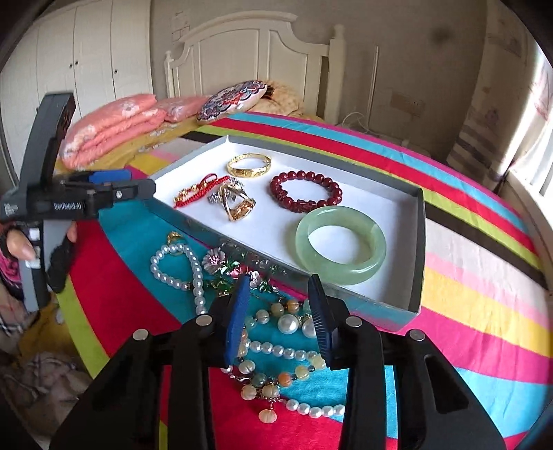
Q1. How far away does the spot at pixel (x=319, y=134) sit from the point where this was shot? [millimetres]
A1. approx. 412 millimetres

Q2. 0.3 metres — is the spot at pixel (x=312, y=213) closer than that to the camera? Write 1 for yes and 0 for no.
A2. 1

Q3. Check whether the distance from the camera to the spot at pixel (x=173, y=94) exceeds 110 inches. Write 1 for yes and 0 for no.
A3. 0

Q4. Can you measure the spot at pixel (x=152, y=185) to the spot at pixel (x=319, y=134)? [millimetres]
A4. approx. 357 millimetres

